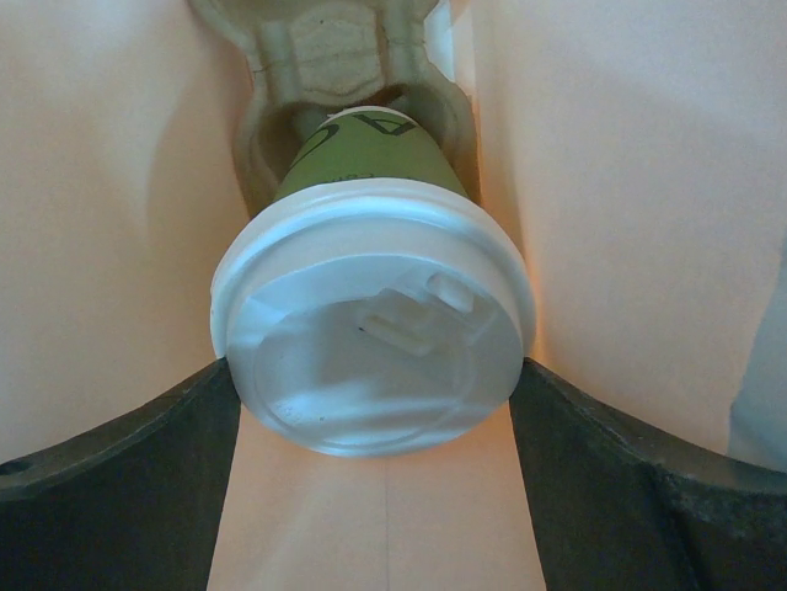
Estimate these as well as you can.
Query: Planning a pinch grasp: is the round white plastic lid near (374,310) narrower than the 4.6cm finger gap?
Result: no
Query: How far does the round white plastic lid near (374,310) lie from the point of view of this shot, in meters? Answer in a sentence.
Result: From the lens, the round white plastic lid near (374,310) is about 0.129m away.
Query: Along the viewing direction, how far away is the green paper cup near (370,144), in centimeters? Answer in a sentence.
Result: Measured from the camera, the green paper cup near (370,144) is 16.8cm away.
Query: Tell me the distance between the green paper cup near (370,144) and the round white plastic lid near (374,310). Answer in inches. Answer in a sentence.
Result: The direct distance between the green paper cup near (370,144) and the round white plastic lid near (374,310) works out to 2.6in.
